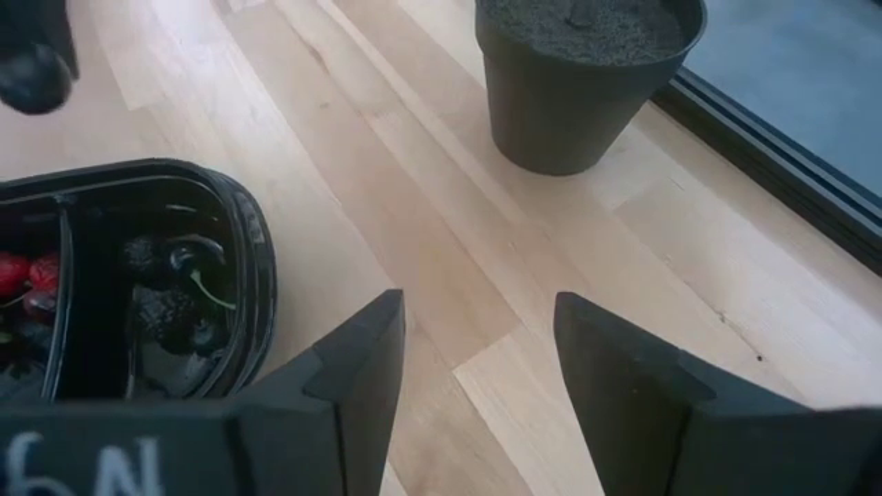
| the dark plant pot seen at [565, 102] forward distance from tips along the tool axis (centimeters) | 14.8 |
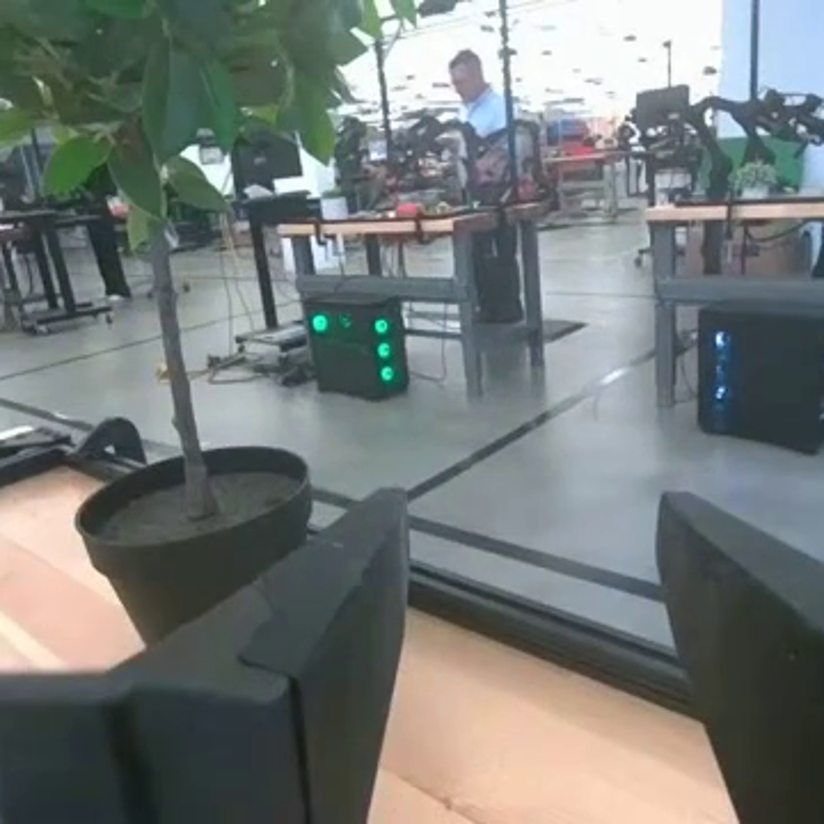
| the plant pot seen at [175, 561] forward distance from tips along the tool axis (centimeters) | 19.2 |
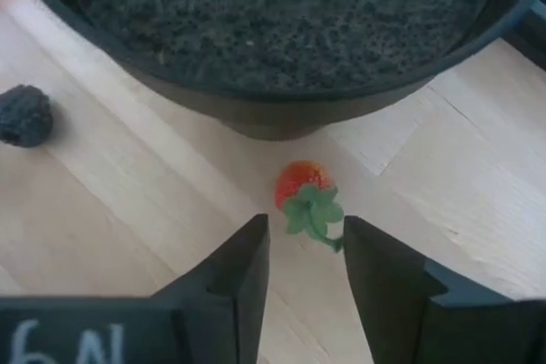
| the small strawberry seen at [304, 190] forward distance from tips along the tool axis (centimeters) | 2.9 |
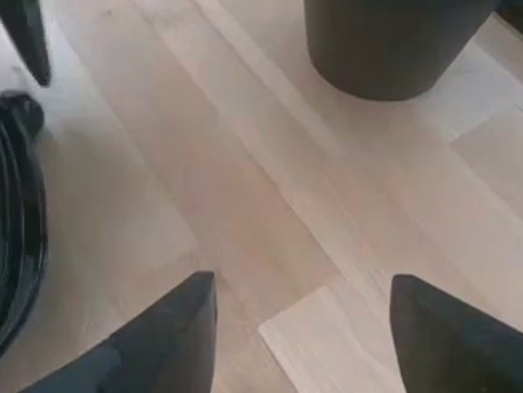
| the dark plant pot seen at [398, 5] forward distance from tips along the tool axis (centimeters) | 14.6 |
